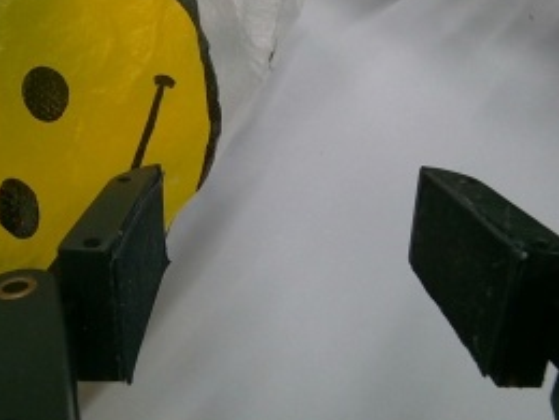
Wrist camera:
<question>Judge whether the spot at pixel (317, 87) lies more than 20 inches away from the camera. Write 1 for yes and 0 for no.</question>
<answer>0</answer>
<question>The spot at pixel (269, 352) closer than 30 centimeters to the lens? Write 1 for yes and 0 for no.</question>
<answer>1</answer>
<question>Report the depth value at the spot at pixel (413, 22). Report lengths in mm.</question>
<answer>305 millimeters</answer>
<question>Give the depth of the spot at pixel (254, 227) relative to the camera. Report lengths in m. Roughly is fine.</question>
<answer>0.19 meters</answer>
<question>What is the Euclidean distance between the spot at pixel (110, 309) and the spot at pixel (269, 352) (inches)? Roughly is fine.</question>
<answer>4 inches</answer>
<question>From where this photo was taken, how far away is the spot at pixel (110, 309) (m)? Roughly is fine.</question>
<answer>0.07 meters</answer>
